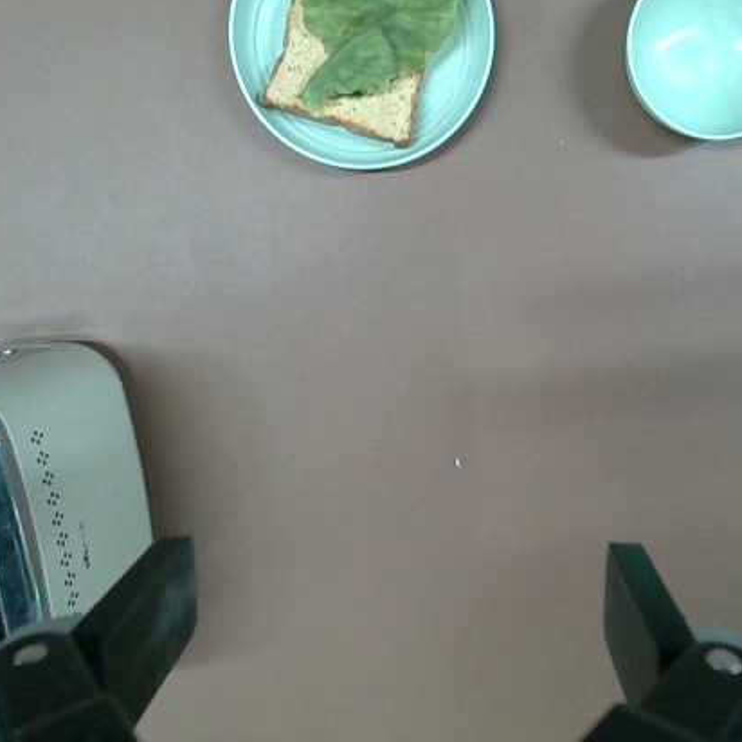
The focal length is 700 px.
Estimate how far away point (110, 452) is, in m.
0.506
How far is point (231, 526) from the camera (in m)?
0.578
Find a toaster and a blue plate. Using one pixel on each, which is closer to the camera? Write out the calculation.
Toaster: pixel (4, 497), depth ≈ 39.6 cm
Blue plate: pixel (458, 74), depth ≈ 53.7 cm
Depths: 39.6 < 53.7
Closer: toaster
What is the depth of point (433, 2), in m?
0.514
